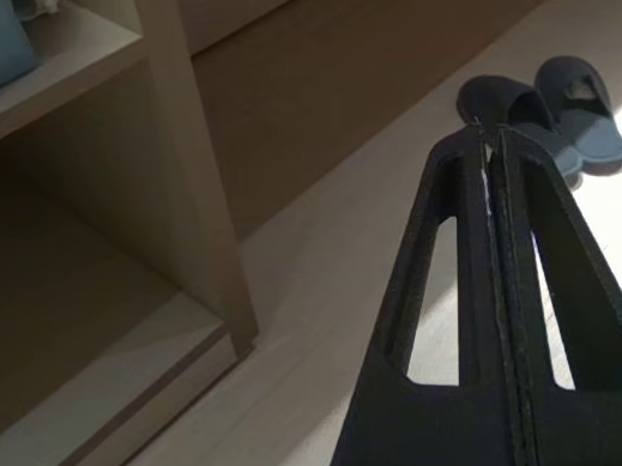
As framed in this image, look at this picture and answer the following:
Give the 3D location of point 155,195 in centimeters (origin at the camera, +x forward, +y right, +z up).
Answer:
(79.9, -15.1, 3.8)

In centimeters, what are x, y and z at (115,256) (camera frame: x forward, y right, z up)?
(96.8, -22.7, -2.6)

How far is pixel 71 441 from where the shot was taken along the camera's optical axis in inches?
31.78

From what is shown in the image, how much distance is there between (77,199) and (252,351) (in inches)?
11.04

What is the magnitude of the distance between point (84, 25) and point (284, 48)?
29.22 inches

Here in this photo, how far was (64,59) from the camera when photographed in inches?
23.91

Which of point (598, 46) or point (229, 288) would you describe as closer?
point (229, 288)

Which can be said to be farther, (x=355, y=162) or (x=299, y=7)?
(x=299, y=7)

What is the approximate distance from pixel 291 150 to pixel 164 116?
495 mm

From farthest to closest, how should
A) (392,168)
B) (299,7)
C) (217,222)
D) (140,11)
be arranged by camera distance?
1. (299,7)
2. (392,168)
3. (217,222)
4. (140,11)

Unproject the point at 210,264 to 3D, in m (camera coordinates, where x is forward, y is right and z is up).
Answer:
(0.816, -0.099, -0.030)

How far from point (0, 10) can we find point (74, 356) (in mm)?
429

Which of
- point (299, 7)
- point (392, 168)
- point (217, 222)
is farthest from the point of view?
point (299, 7)

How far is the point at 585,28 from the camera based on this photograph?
132.1cm

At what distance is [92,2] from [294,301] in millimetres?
449

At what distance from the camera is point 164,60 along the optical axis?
646mm

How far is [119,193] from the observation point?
861mm

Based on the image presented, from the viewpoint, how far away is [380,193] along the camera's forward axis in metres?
1.082

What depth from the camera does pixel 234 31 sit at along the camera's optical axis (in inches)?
55.28

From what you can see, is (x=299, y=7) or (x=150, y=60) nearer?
(x=150, y=60)

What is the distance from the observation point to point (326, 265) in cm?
100.2

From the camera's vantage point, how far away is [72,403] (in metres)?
0.837

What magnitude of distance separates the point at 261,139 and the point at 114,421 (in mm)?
507
